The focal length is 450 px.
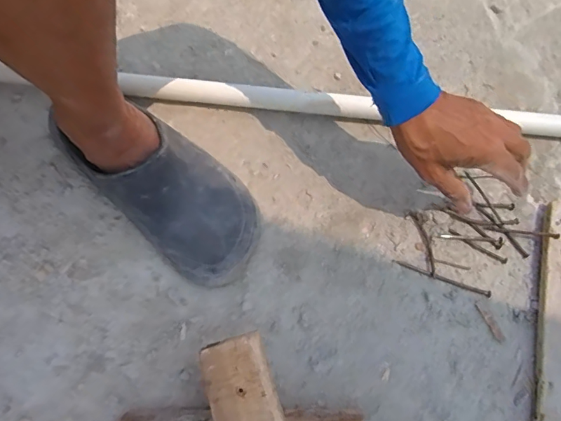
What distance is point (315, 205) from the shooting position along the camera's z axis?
0.513 metres

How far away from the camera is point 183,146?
484mm

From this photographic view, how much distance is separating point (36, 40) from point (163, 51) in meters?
0.365

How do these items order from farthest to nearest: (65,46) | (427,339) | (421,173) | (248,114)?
1. (248,114)
2. (427,339)
3. (421,173)
4. (65,46)

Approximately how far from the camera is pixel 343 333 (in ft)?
1.500

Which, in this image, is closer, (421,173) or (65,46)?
(65,46)

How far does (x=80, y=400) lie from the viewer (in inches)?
16.89

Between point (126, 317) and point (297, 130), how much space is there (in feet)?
0.930

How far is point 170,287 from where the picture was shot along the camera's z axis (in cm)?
47.2

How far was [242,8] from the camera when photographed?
61.7 cm

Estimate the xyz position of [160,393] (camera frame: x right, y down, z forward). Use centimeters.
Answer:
(-11.5, 17.6, 43.5)

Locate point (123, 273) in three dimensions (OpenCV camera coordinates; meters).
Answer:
(-0.166, 0.067, 0.480)

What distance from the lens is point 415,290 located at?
0.478 metres

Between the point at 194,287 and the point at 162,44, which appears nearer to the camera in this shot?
the point at 194,287

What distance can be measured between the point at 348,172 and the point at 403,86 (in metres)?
0.160

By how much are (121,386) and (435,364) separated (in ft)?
1.016

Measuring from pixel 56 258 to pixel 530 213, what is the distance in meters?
0.530

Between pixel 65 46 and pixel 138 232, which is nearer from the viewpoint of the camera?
pixel 65 46

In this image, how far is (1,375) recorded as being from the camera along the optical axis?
1.438 feet

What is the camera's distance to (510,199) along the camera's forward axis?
51.9 centimetres

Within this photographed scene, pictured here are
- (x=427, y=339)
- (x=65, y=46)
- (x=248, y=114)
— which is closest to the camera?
(x=65, y=46)

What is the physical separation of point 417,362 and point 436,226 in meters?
0.149

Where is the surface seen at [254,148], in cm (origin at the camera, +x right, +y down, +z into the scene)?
(-3.1, -7.4, 53.6)
